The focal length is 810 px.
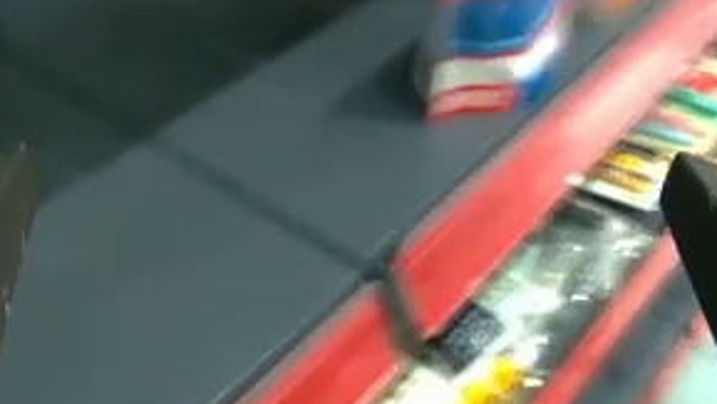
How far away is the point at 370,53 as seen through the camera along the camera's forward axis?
18.80 inches

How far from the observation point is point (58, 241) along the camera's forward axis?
360 millimetres

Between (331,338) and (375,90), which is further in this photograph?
(375,90)

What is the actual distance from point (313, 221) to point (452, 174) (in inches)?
2.85

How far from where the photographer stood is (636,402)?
4.225 feet

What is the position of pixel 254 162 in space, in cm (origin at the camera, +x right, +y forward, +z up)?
(-5.1, 40.1, 1.9)

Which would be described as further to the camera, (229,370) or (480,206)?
(480,206)

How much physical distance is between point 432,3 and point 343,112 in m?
0.13

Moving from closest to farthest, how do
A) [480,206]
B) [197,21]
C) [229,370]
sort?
[229,370]
[480,206]
[197,21]

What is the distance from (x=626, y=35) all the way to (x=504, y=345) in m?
0.34

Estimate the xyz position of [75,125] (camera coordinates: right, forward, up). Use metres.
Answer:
(-0.150, 0.425, 0.040)

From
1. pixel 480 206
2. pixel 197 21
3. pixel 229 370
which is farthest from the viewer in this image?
pixel 197 21

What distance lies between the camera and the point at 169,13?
1.694 ft

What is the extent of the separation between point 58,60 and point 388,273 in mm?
255

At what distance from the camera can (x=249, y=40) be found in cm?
48.8

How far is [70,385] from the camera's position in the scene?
0.992 feet

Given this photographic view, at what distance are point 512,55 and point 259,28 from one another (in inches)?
6.61

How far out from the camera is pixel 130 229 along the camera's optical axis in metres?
0.37

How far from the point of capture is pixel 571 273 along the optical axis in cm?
88.8

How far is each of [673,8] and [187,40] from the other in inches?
11.92

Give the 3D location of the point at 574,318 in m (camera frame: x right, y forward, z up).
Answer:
(0.224, 0.873, -0.123)

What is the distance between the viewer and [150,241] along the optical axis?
0.36m
